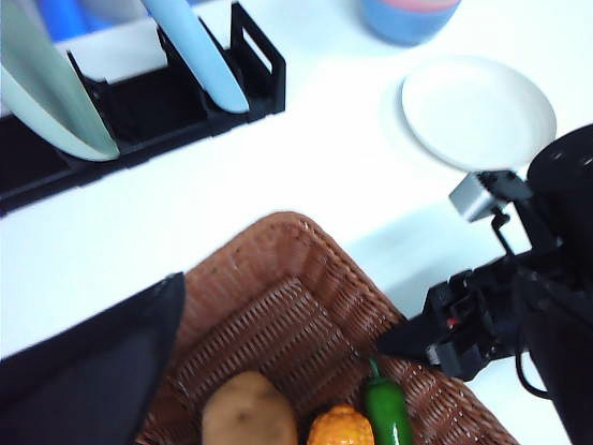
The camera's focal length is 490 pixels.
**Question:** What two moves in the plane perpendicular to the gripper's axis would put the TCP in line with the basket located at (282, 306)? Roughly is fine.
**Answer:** Left: 0.06 meters / down: 0.19 meters.

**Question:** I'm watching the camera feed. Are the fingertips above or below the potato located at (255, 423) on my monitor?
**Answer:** Above.

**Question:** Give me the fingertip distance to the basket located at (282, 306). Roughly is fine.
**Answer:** 0.33 meters.

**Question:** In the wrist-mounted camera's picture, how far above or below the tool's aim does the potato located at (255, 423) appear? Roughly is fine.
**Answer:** Down: 0.20 meters.

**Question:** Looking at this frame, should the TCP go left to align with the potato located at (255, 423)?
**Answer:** Yes.

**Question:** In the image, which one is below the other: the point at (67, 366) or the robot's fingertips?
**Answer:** The point at (67, 366).

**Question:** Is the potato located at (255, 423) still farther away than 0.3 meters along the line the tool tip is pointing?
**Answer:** No.

